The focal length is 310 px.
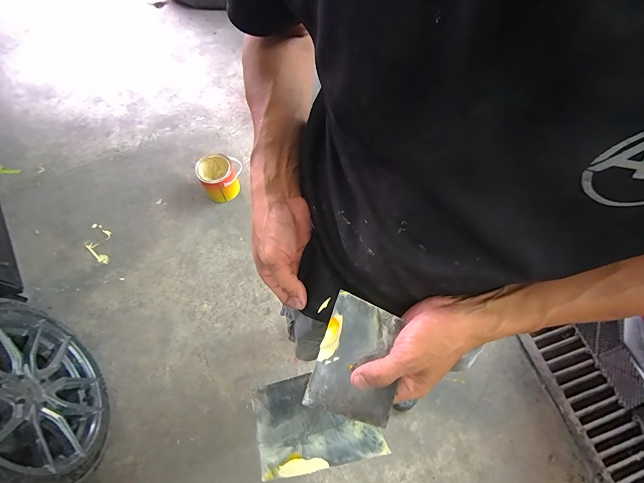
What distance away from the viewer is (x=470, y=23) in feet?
0.485

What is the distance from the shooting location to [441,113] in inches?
7.27

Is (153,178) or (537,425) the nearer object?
(537,425)

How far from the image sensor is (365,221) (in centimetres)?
31.9

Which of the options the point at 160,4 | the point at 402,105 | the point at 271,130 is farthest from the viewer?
the point at 160,4

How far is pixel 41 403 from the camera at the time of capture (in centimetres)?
87.1

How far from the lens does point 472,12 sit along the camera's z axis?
0.474 feet

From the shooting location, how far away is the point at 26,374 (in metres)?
0.868

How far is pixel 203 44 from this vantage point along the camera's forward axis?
196.2 centimetres

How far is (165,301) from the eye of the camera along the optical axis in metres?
1.268

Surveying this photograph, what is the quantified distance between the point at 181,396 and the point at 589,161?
1.318 metres

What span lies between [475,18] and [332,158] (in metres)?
0.199

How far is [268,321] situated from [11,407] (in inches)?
29.62

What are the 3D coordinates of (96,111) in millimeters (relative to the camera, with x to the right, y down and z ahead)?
(-1234, -713, 1679)

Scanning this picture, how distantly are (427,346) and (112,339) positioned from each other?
1.342 metres

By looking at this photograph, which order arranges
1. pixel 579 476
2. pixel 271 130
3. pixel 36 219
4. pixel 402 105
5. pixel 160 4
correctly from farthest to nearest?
1. pixel 160 4
2. pixel 36 219
3. pixel 579 476
4. pixel 271 130
5. pixel 402 105

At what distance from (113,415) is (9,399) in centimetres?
38.3

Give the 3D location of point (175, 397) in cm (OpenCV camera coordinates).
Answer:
(-53.6, 57.1, 112.7)

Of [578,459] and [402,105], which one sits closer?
[402,105]

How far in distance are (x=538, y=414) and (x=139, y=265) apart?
1717 millimetres

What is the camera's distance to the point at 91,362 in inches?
43.24

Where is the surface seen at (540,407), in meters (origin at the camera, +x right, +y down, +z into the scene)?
(0.843, 0.640, 1.188)
